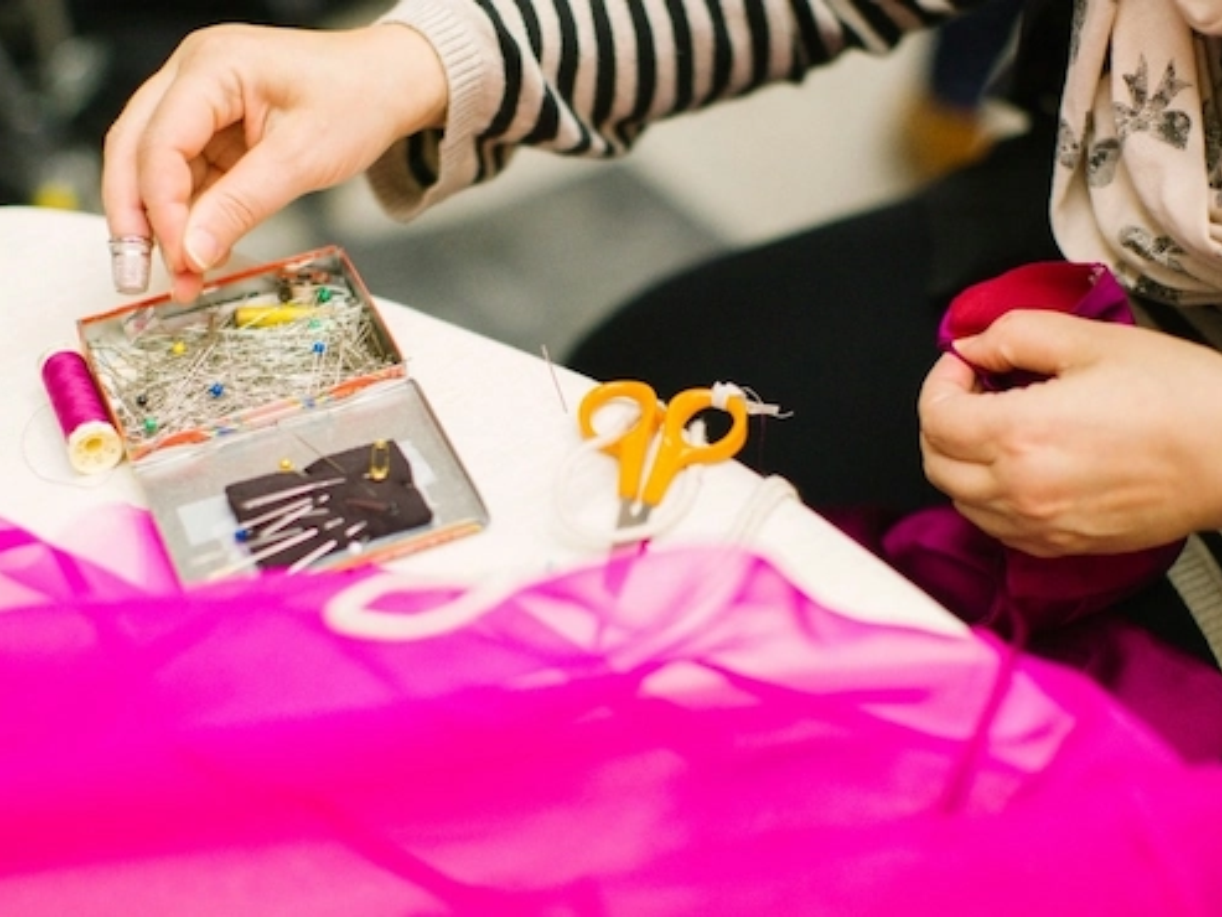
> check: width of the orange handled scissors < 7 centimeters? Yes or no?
yes
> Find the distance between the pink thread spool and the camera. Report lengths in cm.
77.2 centimeters
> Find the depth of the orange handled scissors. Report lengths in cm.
77.0 centimeters
